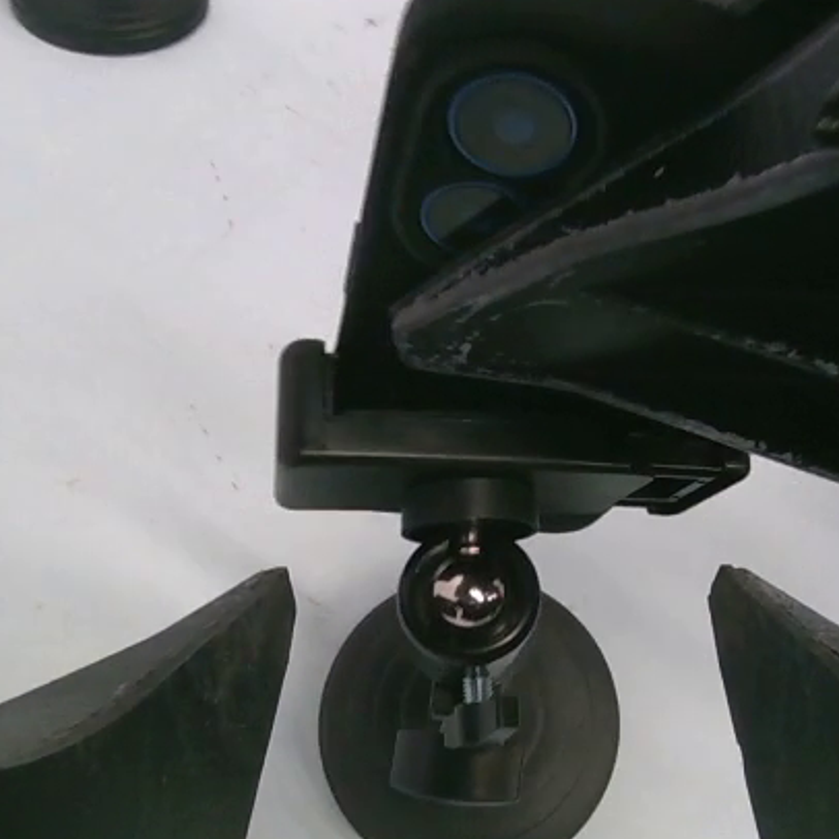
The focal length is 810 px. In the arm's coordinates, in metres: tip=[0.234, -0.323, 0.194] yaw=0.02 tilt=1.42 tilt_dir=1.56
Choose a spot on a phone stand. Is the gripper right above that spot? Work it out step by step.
Phone stand: at (463, 755)
Going straight down, the gripper lands at: (494, 584)
Gap right in the picture ≈ -0.003 m
Gap up in the picture ≈ -0.026 m
Picture right, in the arm's axes = (cos(yaw), sin(yaw)) = (cos(0.02), sin(0.02)) = (1.000, 0.020)
Picture up, in the arm's axes = (-sin(yaw), cos(yaw)) = (-0.020, 1.000)
Move = gap right × picture right + gap up × picture up = -0.003 × (1.000, 0.020) + (-0.026) × (-0.020, 1.000) = (-0.002, -0.026) m
Goal = tip + move = (0.234, -0.323) + (-0.002, -0.026) = (0.232, -0.349) m
Distance to move = √((-0.002)² + (-0.026)²) = 0.026 m
Lined up (within 0.02 m)? 0.026 ≥ 0.02, so no
